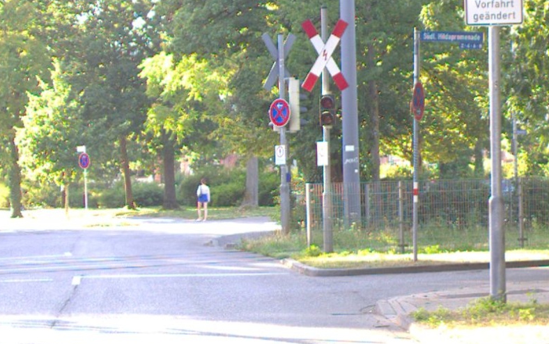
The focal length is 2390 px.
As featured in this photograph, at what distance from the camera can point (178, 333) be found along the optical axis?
23684 millimetres

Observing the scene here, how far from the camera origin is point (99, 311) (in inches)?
1101

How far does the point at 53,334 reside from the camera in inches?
942

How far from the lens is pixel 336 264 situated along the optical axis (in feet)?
122

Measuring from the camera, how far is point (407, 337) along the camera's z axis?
22.7m

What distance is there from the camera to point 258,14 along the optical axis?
61729mm

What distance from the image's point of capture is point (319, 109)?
167 ft
